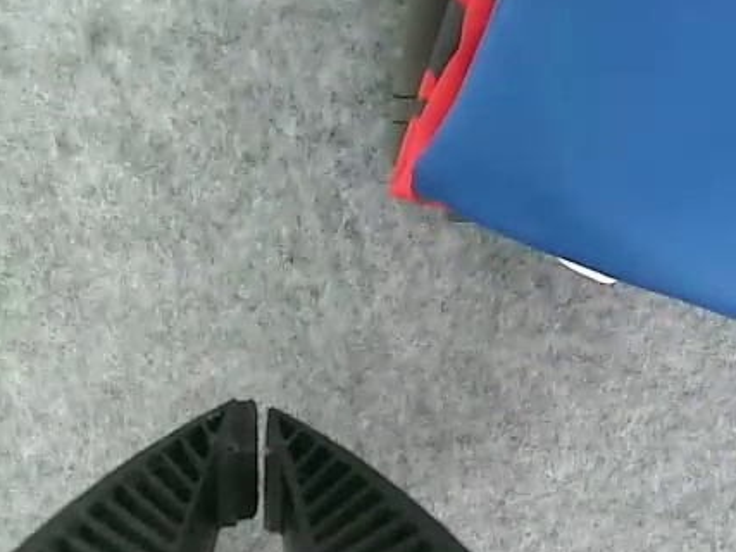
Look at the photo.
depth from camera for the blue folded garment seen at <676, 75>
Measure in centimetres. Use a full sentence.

From the look of it, the blue folded garment seen at <676, 75> is 15.4cm from the camera.

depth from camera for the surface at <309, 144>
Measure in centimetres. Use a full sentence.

From the look of it, the surface at <309, 144> is 22.4cm from the camera.

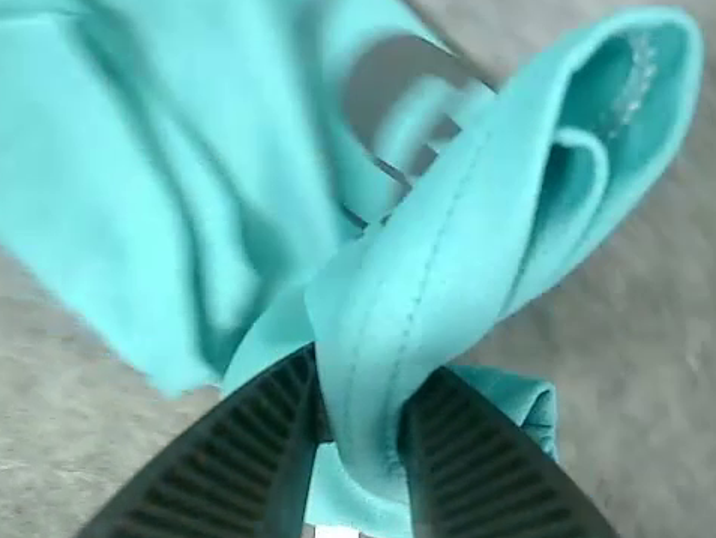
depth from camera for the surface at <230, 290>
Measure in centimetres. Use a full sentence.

From the look of it, the surface at <230, 290> is 22.5cm from the camera.

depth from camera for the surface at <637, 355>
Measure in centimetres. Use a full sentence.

From the look of it, the surface at <637, 355> is 24.5cm from the camera.

